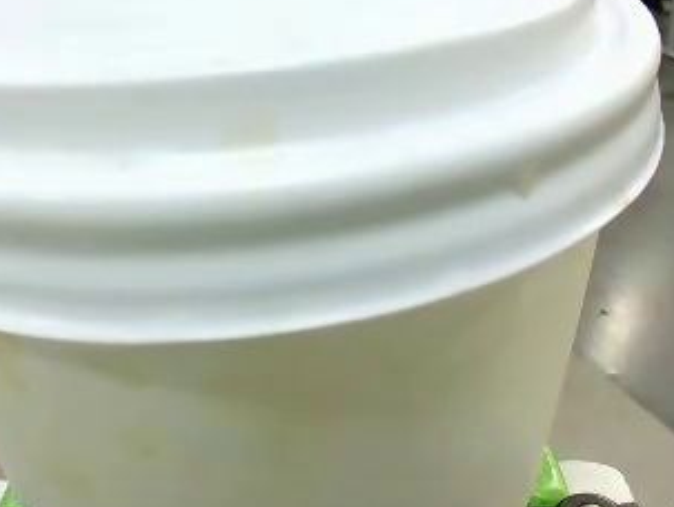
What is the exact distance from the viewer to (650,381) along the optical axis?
2132 millimetres

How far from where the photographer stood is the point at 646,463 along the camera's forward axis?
1.84 m

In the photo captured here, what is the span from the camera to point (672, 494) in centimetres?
174.8

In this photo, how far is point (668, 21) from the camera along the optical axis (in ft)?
15.55

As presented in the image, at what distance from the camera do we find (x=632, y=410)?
2.01 meters

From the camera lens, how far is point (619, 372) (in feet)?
7.12
